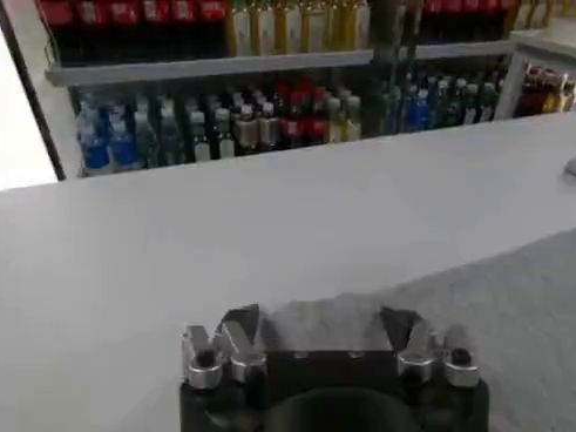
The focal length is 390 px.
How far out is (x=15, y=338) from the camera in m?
0.22

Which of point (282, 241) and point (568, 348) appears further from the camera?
point (282, 241)

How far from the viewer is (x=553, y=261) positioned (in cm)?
26.9

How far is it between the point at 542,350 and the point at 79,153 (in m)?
1.24

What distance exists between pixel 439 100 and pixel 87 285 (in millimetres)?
1350

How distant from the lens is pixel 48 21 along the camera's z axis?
91.6 centimetres

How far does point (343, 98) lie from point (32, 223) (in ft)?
3.69

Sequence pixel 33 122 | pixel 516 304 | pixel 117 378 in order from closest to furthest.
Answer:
pixel 117 378 → pixel 516 304 → pixel 33 122

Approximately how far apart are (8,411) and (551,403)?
262 mm

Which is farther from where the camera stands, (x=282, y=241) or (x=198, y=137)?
(x=198, y=137)

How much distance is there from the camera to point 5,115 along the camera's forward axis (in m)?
1.51

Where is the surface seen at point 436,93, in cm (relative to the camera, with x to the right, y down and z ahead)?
(51.8, -42.5, 133.2)

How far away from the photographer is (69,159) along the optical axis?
3.471 feet

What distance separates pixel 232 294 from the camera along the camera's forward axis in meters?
0.25

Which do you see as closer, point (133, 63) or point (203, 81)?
point (133, 63)

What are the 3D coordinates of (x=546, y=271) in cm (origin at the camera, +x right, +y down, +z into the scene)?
(17.8, 3.8, 26.0)

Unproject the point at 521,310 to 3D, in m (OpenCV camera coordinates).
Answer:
(0.143, 0.058, 0.232)

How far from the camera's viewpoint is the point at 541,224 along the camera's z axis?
309 mm

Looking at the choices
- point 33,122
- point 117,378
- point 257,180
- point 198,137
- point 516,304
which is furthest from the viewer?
point 33,122

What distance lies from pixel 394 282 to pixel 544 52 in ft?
3.81

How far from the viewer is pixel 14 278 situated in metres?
0.26

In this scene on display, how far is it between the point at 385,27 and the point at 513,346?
1.10 meters

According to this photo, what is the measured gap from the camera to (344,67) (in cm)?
136.7
